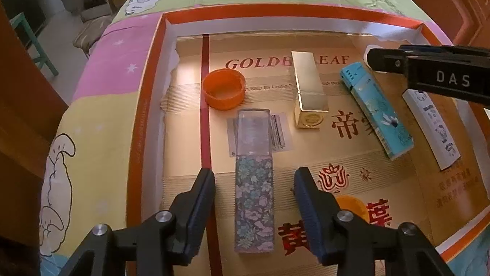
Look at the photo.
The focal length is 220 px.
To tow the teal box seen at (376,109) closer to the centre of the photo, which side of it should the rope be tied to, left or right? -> Left
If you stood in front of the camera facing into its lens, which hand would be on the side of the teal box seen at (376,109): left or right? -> Left
